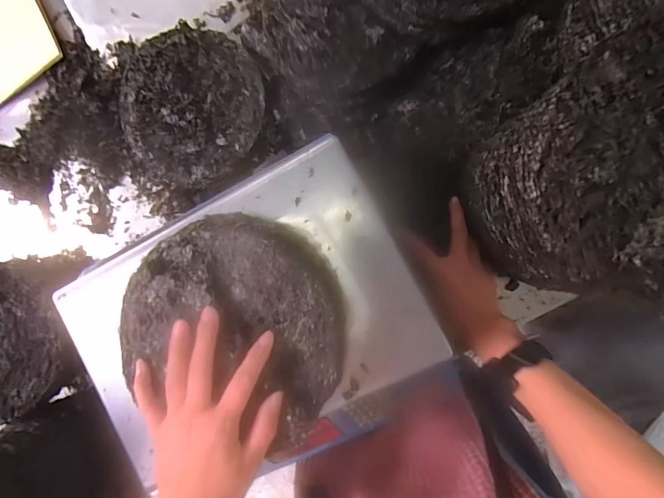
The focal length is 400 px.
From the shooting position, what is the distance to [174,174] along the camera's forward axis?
52.6cm

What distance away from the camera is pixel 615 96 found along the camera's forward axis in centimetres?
28.8

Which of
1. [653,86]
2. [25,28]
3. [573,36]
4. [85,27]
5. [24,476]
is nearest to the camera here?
[653,86]

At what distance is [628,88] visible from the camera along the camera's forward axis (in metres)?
0.287

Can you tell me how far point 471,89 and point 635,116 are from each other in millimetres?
242

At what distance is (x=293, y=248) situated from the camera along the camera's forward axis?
334 mm

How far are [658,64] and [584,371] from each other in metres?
0.811

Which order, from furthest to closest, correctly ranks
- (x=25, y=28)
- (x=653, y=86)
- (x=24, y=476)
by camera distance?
1. (x=25, y=28)
2. (x=24, y=476)
3. (x=653, y=86)

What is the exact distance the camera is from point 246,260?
1.093ft

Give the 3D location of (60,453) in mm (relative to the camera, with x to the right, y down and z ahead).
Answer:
(-297, 224, 412)

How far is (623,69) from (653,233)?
109 mm

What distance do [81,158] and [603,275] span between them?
640mm

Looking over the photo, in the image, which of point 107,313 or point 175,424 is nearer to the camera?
point 175,424

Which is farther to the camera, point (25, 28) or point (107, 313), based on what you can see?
point (25, 28)

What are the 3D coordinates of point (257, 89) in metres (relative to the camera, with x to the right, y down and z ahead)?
(-0.096, -0.201, 0.501)

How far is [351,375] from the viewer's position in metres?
0.377

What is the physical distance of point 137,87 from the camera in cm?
50.4

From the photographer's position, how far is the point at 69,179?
0.568 metres

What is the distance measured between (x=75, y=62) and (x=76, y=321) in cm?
39.3

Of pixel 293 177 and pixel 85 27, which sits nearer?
pixel 293 177

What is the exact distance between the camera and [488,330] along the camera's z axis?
424 millimetres

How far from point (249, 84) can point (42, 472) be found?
48.4 centimetres

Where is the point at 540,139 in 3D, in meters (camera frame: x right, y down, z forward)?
(0.141, -0.075, 0.291)
